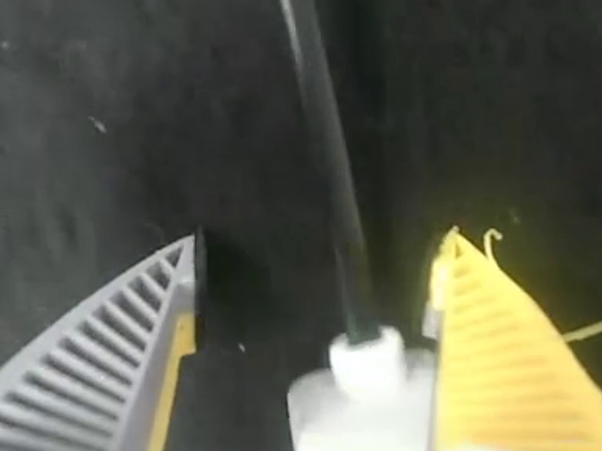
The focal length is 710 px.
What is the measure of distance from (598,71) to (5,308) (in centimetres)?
11.0

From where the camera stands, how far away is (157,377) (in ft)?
0.330

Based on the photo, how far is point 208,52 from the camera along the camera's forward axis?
0.116 meters

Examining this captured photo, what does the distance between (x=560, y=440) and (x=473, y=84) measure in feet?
0.199

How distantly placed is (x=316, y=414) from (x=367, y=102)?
5.3 cm

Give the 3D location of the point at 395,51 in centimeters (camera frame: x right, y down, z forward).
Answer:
(1.6, -2.9, 11.9)

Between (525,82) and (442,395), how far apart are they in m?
0.058

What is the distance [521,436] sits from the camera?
87 mm

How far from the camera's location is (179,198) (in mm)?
122

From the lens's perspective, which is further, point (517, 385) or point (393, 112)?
point (393, 112)

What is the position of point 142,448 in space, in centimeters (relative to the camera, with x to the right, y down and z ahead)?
(-2.0, 2.8, 9.3)

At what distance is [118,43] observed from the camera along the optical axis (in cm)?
11.4

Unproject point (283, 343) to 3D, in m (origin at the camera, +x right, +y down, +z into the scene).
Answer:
(-0.003, 0.021, 0.130)

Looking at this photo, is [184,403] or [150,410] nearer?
[150,410]

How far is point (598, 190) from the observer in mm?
129

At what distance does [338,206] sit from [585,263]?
1.83 inches

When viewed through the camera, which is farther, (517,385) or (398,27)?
(398,27)

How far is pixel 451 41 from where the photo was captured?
0.393ft

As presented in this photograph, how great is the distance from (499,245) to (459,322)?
30 mm

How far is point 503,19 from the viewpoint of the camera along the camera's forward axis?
0.120 meters

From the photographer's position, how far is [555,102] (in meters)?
0.124
